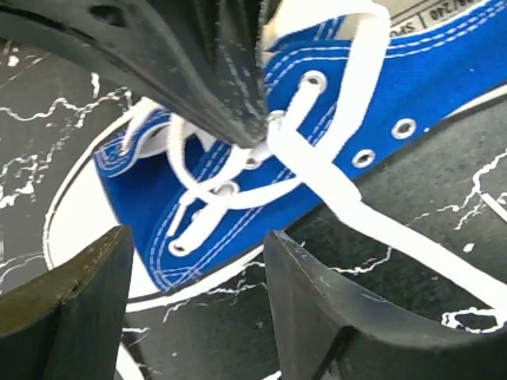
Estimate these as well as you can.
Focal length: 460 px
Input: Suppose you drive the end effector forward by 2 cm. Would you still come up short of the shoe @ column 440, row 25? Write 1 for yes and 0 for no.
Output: 1
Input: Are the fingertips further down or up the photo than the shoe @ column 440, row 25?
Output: down
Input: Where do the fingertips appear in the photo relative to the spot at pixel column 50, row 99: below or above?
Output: below
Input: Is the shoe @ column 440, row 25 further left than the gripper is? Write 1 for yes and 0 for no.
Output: 0
